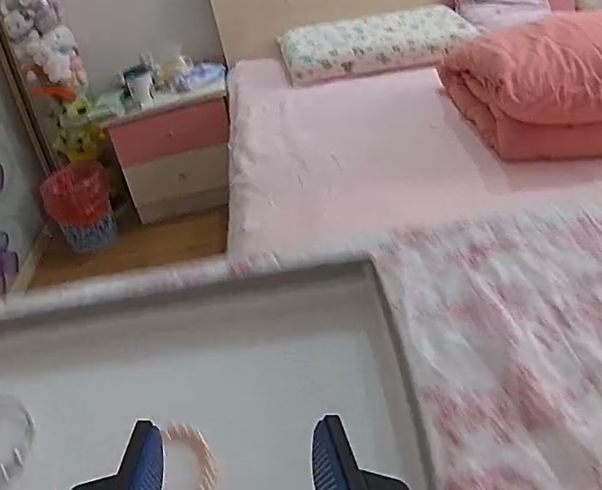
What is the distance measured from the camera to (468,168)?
1.122 metres

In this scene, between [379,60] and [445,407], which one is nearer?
[445,407]

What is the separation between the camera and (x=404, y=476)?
0.730ft

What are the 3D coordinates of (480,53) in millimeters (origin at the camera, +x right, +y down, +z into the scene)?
(413, -437, 1171)

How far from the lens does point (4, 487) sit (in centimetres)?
24.5

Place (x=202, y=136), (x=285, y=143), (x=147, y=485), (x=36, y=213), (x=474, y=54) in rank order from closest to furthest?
(x=147, y=485) < (x=474, y=54) < (x=285, y=143) < (x=202, y=136) < (x=36, y=213)

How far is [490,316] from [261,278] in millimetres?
136

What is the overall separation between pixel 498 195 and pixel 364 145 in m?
0.375

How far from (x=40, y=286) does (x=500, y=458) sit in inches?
76.67

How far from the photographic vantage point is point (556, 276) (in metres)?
0.324

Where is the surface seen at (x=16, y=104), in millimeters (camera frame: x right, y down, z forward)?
(-1165, -610, 2054)

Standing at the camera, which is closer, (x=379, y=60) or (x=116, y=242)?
(x=379, y=60)

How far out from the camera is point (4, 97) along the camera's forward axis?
1.970 m

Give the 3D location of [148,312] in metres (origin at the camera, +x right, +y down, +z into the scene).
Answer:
(-0.093, 0.040, 0.329)

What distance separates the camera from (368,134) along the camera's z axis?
1333mm

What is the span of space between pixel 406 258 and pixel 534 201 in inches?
28.78

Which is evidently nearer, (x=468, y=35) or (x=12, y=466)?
(x=12, y=466)

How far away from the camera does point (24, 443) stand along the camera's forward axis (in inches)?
10.59

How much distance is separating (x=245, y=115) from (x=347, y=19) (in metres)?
0.732

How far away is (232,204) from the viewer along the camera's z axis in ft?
3.981

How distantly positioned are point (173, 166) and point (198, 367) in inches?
69.70

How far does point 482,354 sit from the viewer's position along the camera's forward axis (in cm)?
28.1

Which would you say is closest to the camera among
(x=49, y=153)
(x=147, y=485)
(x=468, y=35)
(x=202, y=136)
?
(x=147, y=485)
